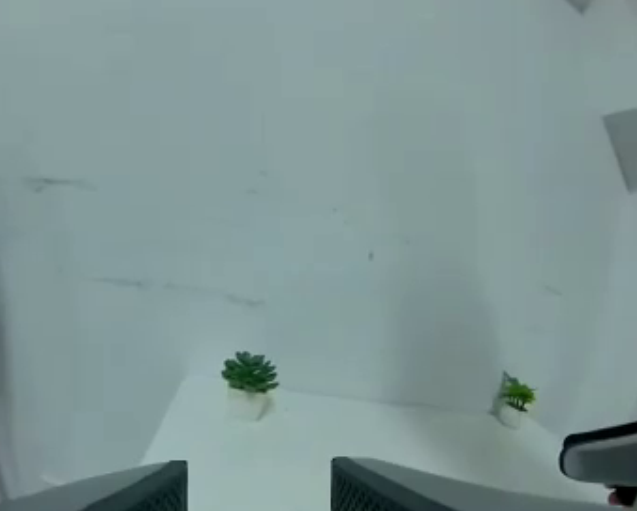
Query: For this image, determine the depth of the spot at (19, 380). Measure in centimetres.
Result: 30.4 cm.
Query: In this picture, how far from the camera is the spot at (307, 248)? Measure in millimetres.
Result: 451 mm.
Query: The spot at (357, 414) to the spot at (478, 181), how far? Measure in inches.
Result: 18.6 in.
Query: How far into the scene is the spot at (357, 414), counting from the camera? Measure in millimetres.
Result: 411 mm.
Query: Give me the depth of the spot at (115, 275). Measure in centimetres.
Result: 37.1 cm.
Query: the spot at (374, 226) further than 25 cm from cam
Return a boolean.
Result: True
